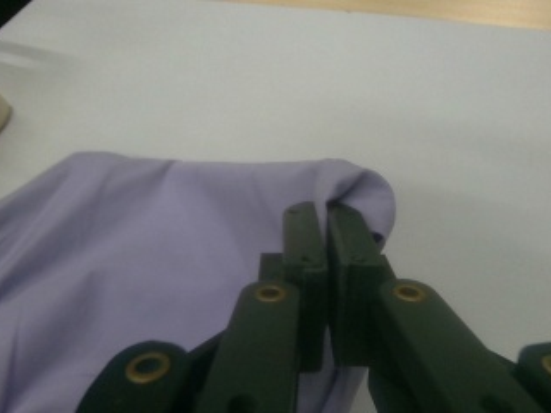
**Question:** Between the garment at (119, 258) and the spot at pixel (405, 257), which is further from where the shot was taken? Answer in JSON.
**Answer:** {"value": "garment at (119, 258)"}

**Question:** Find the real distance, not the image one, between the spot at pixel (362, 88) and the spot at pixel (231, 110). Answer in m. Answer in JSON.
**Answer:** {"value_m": 0.088}

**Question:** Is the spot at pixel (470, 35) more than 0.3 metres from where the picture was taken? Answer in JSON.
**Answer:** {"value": false}

